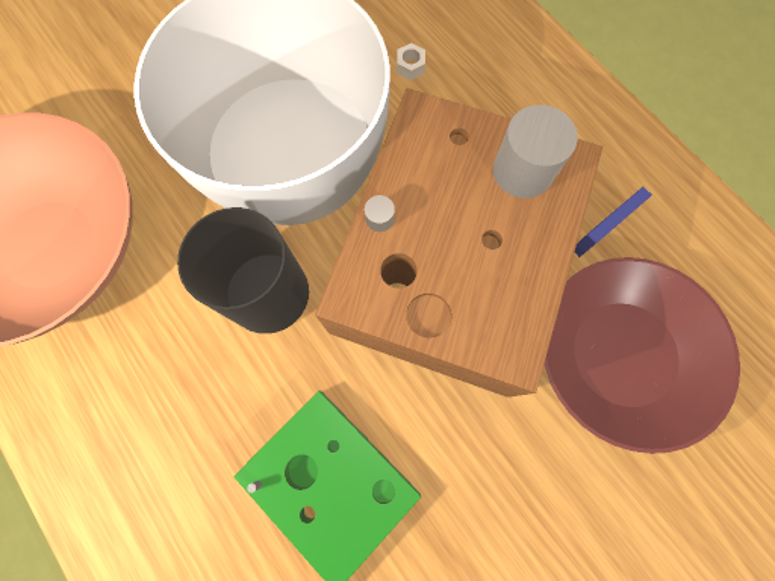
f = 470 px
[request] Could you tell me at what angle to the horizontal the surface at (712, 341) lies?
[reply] 39 degrees
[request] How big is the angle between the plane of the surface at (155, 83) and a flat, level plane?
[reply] 88 degrees
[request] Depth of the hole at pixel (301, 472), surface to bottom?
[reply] 13 mm
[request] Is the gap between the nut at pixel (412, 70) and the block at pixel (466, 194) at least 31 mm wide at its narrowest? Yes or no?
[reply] Yes
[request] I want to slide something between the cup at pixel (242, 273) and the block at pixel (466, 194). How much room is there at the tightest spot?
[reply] 26 mm
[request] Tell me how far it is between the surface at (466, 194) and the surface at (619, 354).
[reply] 176 mm
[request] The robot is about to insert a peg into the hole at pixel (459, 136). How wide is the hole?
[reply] 14 mm
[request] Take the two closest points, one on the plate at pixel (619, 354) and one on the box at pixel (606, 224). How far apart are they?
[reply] 12 mm
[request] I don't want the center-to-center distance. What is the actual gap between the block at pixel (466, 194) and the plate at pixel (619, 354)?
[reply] 5 mm
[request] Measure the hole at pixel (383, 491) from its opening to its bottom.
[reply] 5 mm
